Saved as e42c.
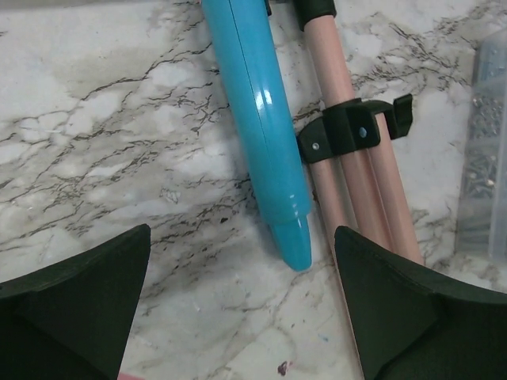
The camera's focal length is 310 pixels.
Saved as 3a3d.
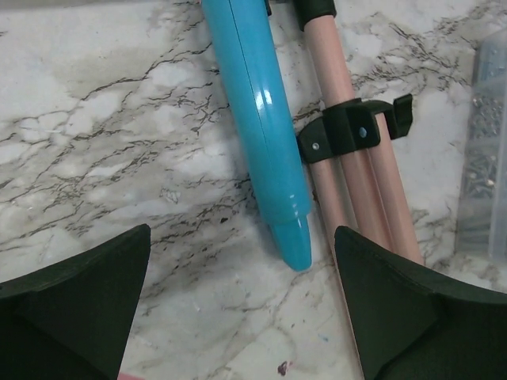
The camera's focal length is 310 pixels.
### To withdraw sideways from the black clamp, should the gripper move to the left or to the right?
left

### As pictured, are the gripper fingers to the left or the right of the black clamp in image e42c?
left

